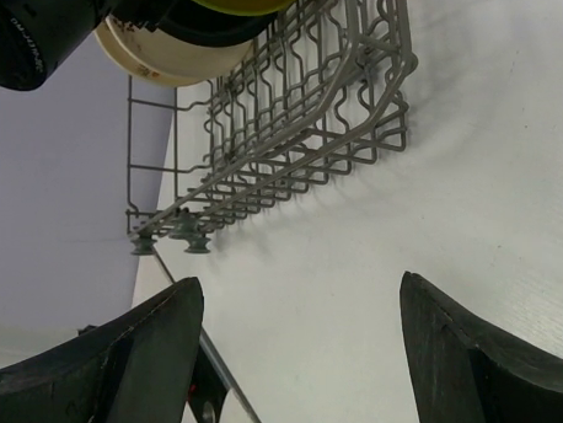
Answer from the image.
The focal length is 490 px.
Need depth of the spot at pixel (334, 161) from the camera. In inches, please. approximately 14.4 in
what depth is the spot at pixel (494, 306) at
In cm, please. approximately 24.3 cm
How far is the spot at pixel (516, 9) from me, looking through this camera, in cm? approximately 24.5 cm
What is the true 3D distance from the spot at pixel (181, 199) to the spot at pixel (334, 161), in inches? approximately 5.1 in
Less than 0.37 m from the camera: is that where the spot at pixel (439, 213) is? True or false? true
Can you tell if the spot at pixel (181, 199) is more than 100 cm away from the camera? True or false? false
